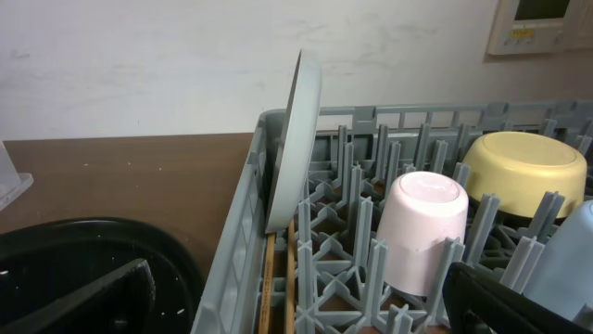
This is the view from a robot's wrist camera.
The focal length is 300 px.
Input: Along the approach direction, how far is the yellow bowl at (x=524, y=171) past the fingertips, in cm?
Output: 18.6
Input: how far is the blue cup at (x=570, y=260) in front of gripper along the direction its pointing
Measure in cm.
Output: 8.7
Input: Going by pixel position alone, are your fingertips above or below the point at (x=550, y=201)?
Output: below
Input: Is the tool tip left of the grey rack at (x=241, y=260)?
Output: no
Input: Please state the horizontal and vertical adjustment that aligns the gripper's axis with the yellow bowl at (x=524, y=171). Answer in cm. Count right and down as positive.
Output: +21.9, +5.1
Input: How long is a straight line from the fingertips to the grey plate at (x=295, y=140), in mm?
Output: 141
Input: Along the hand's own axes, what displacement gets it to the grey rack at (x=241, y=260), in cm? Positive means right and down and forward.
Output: -4.0, +8.8, +10.5
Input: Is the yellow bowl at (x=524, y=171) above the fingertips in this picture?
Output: yes
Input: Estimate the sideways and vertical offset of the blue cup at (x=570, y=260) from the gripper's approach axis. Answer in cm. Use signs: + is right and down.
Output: +18.7, +7.1
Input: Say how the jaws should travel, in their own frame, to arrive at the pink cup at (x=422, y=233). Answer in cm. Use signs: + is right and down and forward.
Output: +9.4, +6.6, +11.0
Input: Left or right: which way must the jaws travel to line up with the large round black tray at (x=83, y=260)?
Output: left
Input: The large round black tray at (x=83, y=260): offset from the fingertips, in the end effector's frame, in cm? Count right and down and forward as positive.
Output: -23.4, +16.1, +18.3
